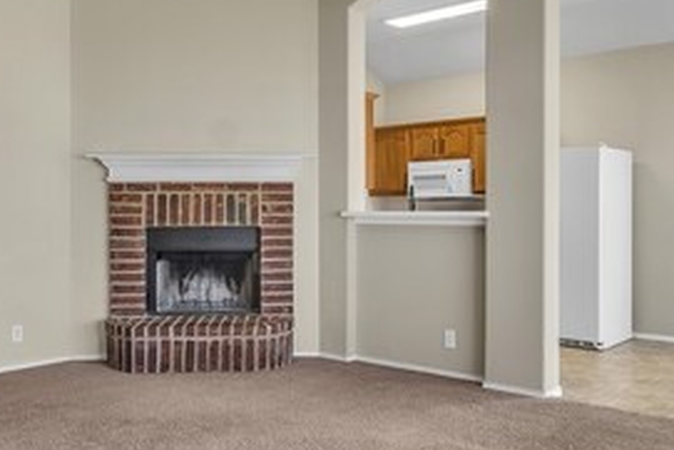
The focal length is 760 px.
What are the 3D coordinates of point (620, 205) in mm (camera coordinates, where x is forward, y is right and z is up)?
(6663, 2453, 176)

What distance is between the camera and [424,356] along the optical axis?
538cm

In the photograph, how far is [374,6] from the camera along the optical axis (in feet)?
19.2

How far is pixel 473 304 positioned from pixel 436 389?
635mm

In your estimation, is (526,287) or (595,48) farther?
(595,48)

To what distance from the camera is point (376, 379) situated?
512cm

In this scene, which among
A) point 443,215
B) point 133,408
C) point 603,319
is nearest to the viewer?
point 133,408

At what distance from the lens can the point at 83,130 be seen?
5692mm

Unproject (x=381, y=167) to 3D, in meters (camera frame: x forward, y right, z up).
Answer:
(8.48, 0.49, 0.64)

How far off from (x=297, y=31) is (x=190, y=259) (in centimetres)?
196

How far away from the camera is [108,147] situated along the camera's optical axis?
571 centimetres

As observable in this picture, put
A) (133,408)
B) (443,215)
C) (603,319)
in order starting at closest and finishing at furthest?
(133,408), (443,215), (603,319)

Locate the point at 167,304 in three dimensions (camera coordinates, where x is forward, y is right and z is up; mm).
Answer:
(5903, -1318, -615)

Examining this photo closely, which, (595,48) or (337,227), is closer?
(337,227)

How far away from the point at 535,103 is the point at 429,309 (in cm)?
161

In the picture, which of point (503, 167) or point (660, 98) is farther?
point (660, 98)

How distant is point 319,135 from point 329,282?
113 centimetres

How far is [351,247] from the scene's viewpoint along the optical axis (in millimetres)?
5729

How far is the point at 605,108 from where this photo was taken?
7093mm

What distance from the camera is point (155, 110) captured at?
573 cm

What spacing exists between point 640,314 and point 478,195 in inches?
71.4

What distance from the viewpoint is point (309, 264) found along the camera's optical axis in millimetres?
5861

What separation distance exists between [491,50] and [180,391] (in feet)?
9.49
